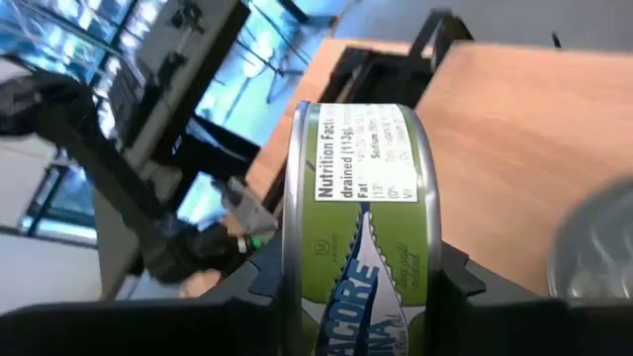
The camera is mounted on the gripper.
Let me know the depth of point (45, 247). 299 cm
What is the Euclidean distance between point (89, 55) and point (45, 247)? 184 cm
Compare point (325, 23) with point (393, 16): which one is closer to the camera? point (393, 16)
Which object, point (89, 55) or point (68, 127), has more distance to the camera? point (89, 55)
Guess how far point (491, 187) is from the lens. 18 cm
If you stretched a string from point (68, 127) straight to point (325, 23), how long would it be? 216 cm
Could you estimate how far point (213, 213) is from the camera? 68 cm
